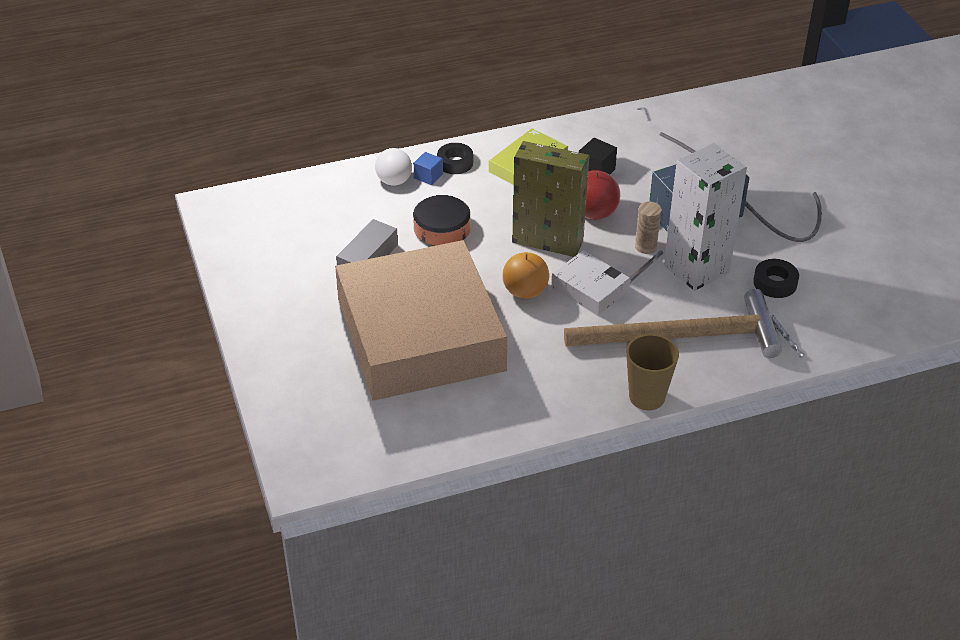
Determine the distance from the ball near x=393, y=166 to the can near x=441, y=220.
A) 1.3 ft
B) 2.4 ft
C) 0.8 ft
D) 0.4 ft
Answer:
D
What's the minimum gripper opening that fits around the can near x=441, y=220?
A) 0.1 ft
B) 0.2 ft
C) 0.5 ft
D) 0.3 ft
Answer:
D
